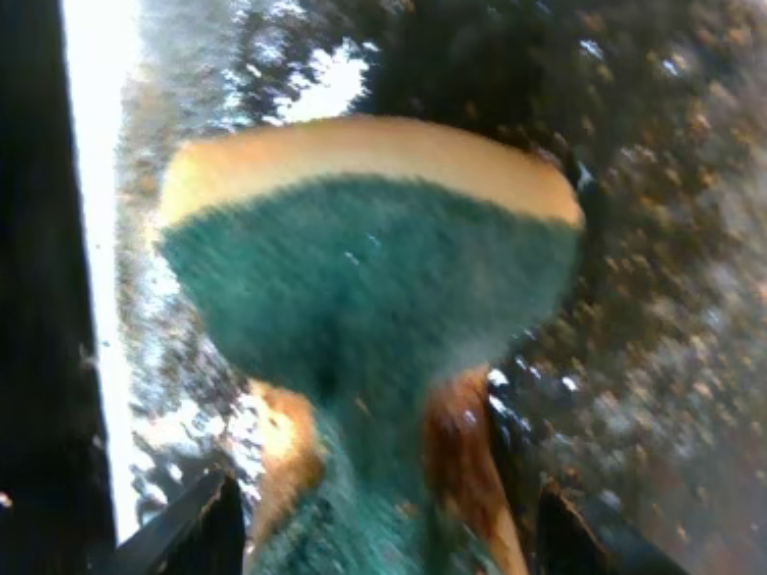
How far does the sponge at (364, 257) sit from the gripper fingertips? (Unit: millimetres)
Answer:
It measures 39 millimeters.
